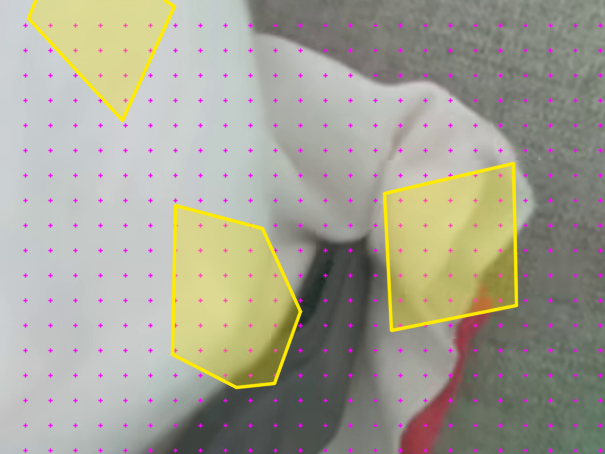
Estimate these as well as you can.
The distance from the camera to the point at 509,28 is 9.4 cm.
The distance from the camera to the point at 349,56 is 10.1 cm.
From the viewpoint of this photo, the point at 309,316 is 9.0 cm away.
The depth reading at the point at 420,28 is 9.8 cm.
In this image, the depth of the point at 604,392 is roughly 9.2 cm.
